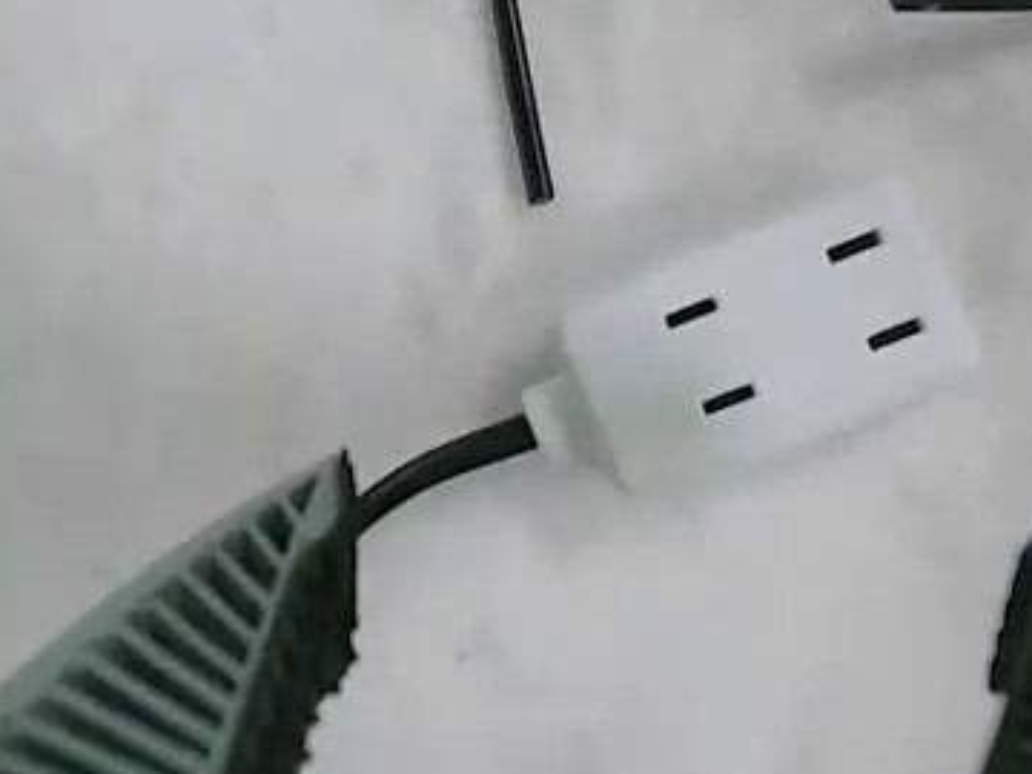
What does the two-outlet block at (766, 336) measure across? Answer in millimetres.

28

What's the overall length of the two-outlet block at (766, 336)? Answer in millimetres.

56

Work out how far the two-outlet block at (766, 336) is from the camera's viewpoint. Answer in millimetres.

162

